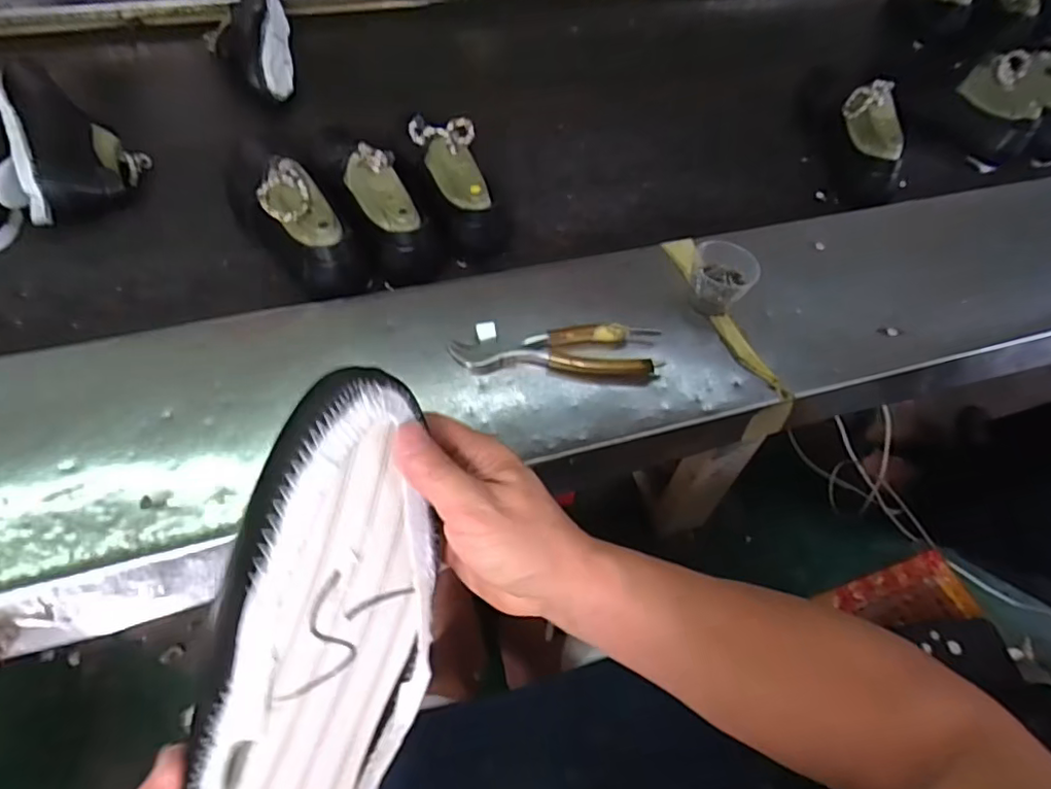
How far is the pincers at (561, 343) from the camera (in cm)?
56.5
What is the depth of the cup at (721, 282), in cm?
61.2
